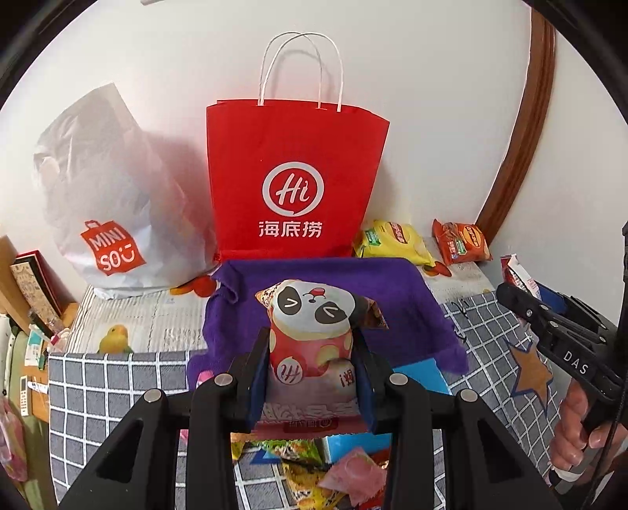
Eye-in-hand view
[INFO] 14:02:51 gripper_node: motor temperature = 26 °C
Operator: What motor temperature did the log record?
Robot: The log recorded a motor temperature of 26 °C.
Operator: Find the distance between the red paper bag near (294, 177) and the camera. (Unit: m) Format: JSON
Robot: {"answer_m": 0.299}
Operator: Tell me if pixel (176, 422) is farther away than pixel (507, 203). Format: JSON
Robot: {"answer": false}
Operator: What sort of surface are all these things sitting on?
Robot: A table with a grey and white checked cloth
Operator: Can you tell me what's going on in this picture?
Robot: A black gripper reaches over a table with a grey checked cloth, where shopping bags, a folded purple cloth, a panda-printed package and colourful snack packets are arranged against a white wall.
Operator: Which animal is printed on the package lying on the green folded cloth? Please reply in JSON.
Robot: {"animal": "panda", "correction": "the folded cloth is purple, not green"}
